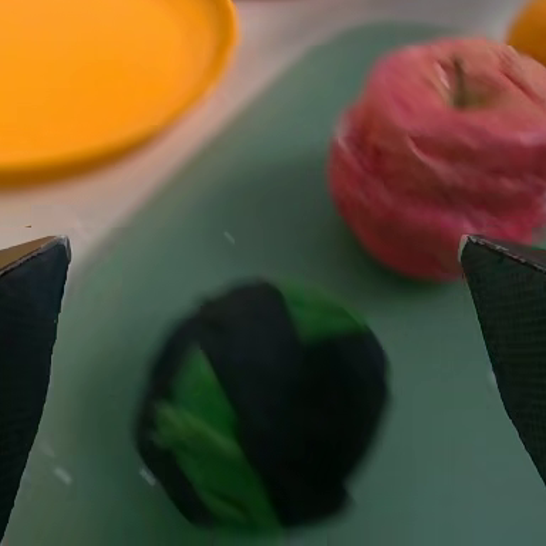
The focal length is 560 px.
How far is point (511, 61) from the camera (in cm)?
16.8
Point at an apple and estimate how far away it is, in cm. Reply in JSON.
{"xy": [455, 141], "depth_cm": 15.3}
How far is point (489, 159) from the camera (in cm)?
15.2
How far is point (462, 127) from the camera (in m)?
0.15
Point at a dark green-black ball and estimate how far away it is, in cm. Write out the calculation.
Position in the image: (262, 407)
Endpoints: (149, 375), (370, 441)
Size in the image = √((370 − 149)² + (441 − 375)²) = 231 px
Real size ≈ 5.0 cm
Depth = focal length × real size / size in the image = 560 × 5.0 / 231 = 12.1 cm
